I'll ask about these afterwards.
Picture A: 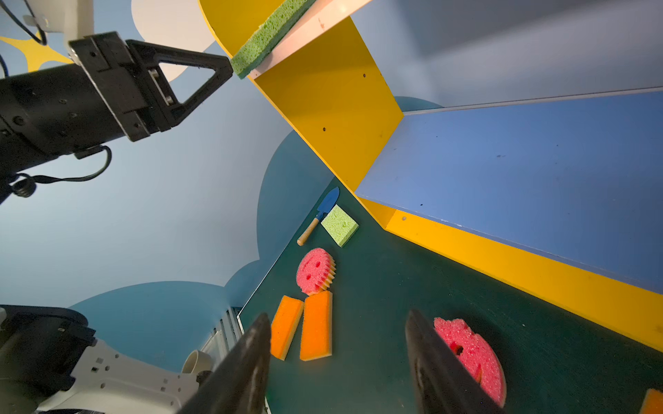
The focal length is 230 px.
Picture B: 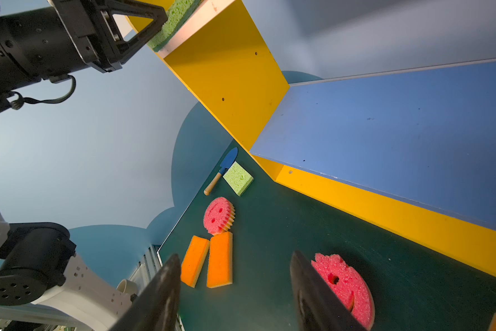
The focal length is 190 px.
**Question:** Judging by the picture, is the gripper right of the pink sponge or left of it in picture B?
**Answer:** Left

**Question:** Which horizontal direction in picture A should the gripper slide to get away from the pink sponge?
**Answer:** Left

